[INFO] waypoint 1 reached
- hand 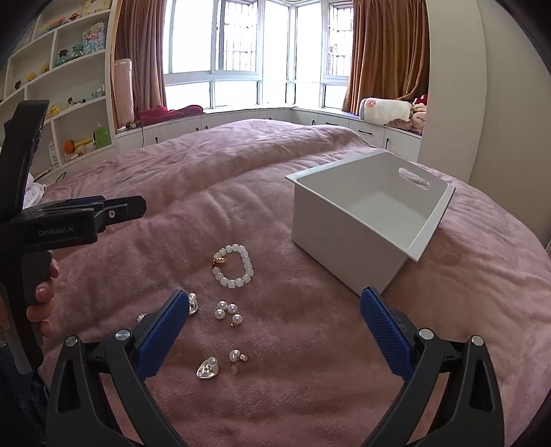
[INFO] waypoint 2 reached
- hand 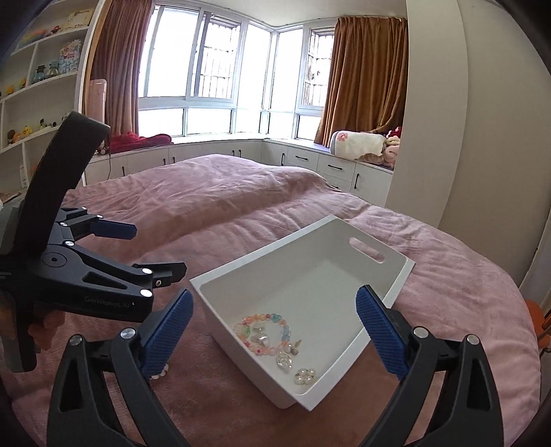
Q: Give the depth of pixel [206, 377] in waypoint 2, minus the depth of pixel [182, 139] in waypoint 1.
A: -28.1 inches.
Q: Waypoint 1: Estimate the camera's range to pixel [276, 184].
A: 16.4 inches.
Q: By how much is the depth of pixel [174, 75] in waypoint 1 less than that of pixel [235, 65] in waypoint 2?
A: 21.5 inches.
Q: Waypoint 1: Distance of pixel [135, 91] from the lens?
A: 47.7 inches.
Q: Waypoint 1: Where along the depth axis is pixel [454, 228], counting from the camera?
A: 13.0 inches.
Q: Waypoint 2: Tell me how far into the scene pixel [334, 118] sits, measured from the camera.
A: 74.0 inches.
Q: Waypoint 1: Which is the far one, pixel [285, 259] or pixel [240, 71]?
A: Pixel [240, 71].
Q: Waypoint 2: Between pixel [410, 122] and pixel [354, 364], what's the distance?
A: 48.6 inches.
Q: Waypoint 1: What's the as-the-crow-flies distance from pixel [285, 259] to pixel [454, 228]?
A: 14.7 inches.
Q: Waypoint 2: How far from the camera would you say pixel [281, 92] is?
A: 97.4 inches.
